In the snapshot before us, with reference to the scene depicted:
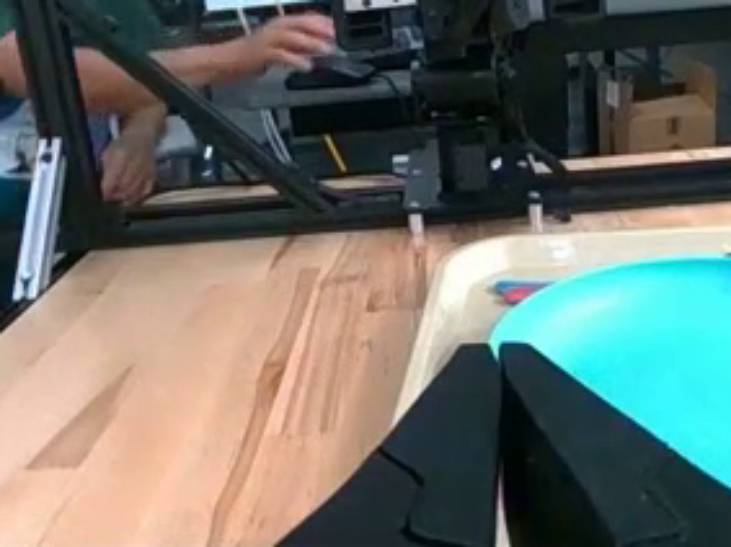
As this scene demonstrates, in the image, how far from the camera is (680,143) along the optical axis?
10.621 ft

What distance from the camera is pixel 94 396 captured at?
20.76 inches

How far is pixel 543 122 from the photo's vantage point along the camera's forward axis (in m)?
1.06

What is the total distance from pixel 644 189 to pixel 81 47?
527 millimetres

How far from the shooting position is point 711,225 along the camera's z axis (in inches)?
26.22

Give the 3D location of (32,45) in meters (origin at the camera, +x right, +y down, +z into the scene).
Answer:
(-0.281, -0.195, 0.721)

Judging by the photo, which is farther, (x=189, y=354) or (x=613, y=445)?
(x=189, y=354)

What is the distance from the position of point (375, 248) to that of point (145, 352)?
22.2 cm

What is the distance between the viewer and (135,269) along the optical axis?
736mm

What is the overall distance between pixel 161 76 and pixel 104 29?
0.06m

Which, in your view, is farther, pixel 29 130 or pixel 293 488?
pixel 29 130

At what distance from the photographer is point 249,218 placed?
781mm

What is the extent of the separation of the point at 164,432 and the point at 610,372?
24.9cm

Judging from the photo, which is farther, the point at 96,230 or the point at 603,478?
the point at 96,230

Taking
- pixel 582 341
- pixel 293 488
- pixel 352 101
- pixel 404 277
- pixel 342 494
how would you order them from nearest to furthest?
pixel 342 494
pixel 293 488
pixel 582 341
pixel 404 277
pixel 352 101

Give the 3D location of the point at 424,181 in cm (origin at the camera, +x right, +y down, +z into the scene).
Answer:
(5.7, -8.7, 78.2)

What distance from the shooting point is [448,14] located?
22.36 inches

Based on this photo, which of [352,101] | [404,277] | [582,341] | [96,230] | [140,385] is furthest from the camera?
[352,101]

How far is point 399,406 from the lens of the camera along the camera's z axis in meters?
0.47

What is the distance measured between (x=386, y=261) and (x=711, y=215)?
28.1 centimetres

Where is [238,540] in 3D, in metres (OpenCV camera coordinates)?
(-0.055, 0.118, 0.383)

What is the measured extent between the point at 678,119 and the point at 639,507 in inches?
134.73

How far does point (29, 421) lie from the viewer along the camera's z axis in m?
0.51
